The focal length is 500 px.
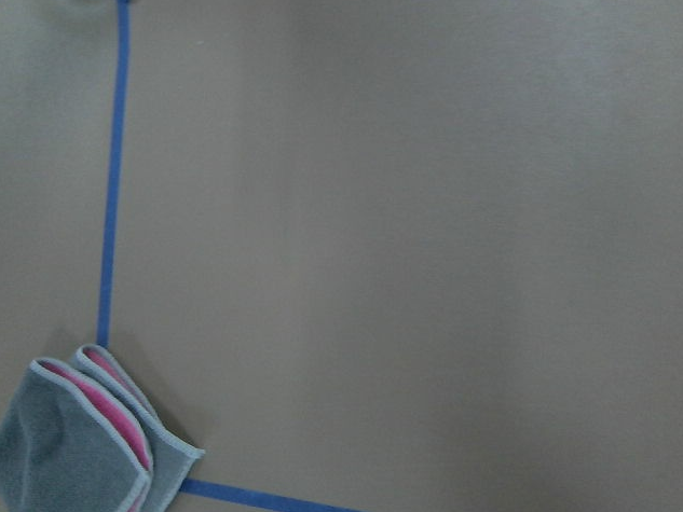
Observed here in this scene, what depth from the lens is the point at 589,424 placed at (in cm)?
28.4

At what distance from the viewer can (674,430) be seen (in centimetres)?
27.3

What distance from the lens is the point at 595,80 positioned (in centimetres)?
29.6

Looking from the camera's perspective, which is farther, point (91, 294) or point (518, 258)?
point (91, 294)

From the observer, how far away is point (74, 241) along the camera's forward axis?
381 mm

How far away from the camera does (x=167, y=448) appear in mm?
344

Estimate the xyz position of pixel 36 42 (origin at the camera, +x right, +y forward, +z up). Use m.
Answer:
(-0.249, 0.404, 0.174)

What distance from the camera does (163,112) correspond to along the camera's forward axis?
36.9cm

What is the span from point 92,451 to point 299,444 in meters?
0.157

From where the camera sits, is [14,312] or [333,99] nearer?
[333,99]

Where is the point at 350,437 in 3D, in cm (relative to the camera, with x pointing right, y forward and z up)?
(0.5, 31.8, -11.6)

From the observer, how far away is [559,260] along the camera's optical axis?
294mm

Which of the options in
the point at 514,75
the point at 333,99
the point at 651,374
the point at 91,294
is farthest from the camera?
the point at 91,294

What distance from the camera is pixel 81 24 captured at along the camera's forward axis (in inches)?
15.47

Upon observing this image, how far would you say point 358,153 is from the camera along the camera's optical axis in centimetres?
33.0

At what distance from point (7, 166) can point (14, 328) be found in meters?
0.131

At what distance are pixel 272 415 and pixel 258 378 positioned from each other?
1.02 inches

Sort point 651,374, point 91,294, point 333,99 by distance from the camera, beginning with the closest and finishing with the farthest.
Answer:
point 651,374 → point 333,99 → point 91,294

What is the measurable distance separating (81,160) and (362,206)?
226mm

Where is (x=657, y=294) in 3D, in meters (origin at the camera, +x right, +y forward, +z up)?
(0.178, 0.280, -0.022)

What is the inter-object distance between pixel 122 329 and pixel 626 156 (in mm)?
354
